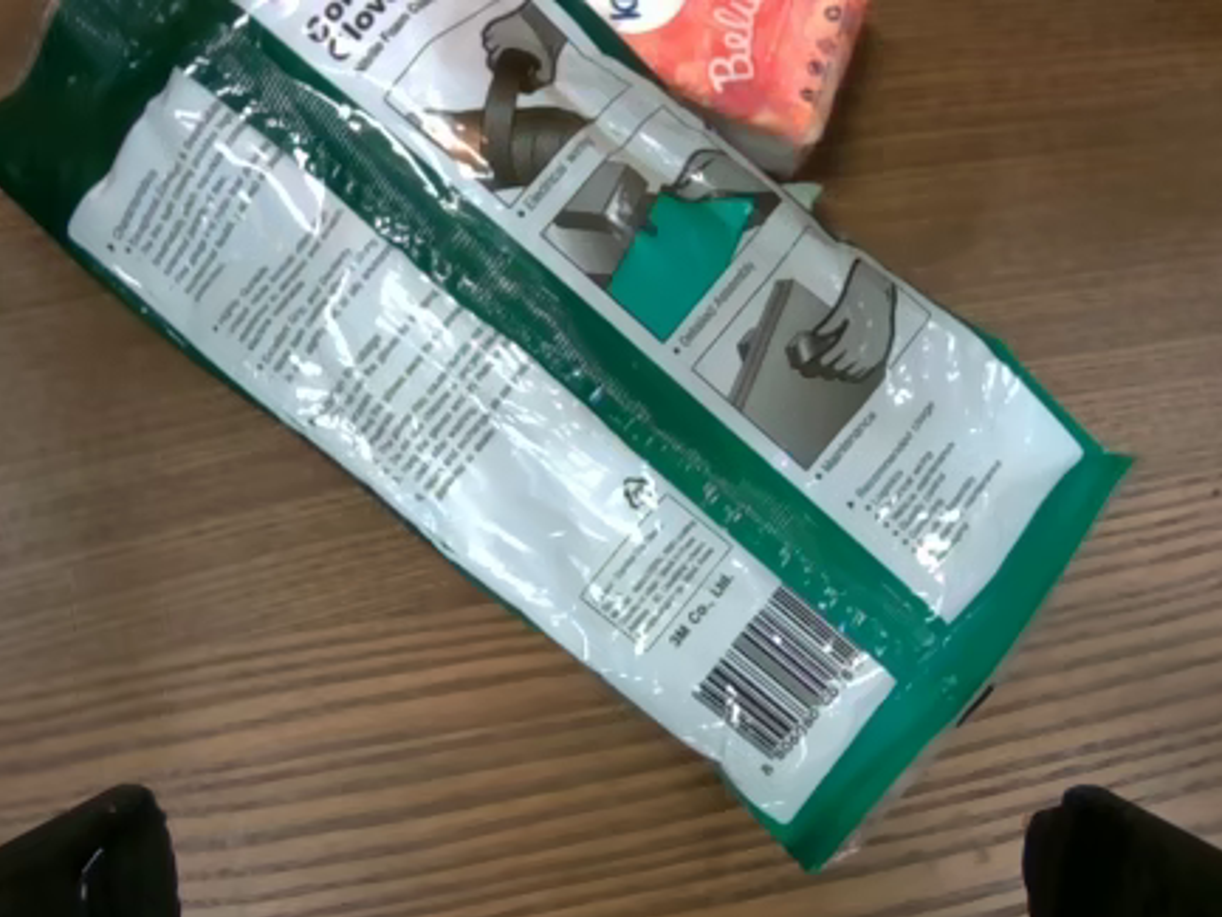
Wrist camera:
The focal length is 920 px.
the barcode breadth:
35mm
measured depth of the green packet:
224mm
the barcode range from camera:
230mm
